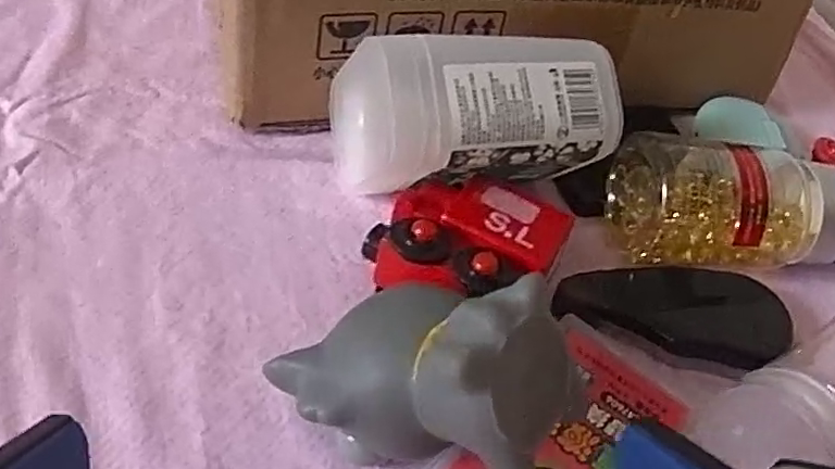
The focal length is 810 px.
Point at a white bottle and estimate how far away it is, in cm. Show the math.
Position in the image: (472, 110)
Edge pixels: (468, 35), (482, 175)
Apparent size = sqrt((482 - 468)**2 + (175 - 35)**2) = 141 px
True size ~ 4.3 cm
Depth = focal length * true size / apparent size = 810 * 4.3 / 141 = 24.7 cm
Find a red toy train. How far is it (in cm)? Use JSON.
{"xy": [472, 236], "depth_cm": 23.6}
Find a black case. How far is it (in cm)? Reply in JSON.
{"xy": [677, 313], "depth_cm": 24.5}
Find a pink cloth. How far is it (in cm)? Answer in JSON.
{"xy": [15, 177], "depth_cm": 26.3}
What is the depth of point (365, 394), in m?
0.189
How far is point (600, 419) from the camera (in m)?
0.216
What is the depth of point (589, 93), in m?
0.246
